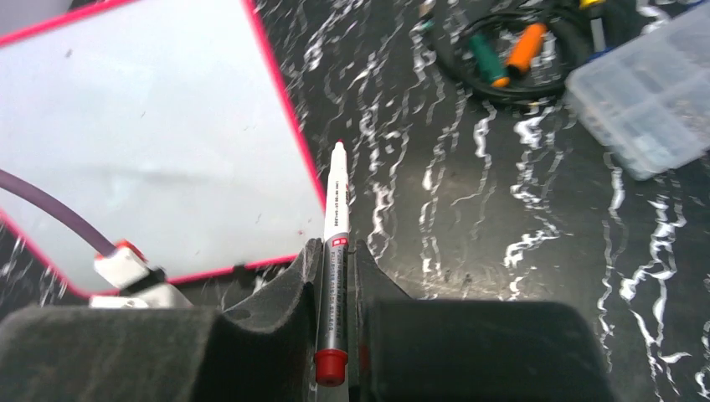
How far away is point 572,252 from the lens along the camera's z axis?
1.214ft

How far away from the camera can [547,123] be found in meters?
0.42

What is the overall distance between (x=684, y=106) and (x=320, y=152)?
394 millimetres

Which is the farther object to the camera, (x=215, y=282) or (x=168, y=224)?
(x=215, y=282)

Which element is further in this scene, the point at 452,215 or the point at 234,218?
the point at 452,215

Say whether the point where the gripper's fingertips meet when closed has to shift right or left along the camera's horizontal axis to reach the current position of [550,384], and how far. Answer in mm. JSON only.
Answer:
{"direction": "right", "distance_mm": 24}

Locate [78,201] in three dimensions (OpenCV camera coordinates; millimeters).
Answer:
(-292, -4, 378)

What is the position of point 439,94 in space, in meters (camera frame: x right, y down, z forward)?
(0.108, -0.143, 0.468)

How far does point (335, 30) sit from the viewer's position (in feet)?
1.79

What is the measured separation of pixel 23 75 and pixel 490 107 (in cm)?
47.3

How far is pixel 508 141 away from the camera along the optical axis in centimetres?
42.5

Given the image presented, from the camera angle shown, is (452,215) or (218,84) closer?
(218,84)

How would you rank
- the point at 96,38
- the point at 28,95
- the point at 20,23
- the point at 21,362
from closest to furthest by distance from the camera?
1. the point at 21,362
2. the point at 96,38
3. the point at 28,95
4. the point at 20,23

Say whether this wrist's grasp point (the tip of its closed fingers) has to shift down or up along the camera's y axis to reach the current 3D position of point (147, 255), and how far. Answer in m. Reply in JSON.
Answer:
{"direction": "down", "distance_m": 0.040}

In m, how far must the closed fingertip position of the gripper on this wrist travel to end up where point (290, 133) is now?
0.21

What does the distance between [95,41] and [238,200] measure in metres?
0.18

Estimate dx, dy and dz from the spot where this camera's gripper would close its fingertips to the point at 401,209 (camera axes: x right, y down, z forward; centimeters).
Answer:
(6.2, -1.2, 27.7)

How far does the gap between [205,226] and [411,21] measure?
397 millimetres

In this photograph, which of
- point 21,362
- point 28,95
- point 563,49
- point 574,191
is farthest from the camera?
point 563,49

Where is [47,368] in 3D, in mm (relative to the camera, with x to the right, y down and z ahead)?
(-26, 14, 30)

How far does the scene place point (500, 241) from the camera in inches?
15.34

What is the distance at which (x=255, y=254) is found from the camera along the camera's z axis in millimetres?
407

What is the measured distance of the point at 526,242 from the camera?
0.38m

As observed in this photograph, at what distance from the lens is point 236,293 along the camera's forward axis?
0.44 m

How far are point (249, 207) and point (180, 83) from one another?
0.434 feet

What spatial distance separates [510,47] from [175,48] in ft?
1.30

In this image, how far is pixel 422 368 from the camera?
0.03m
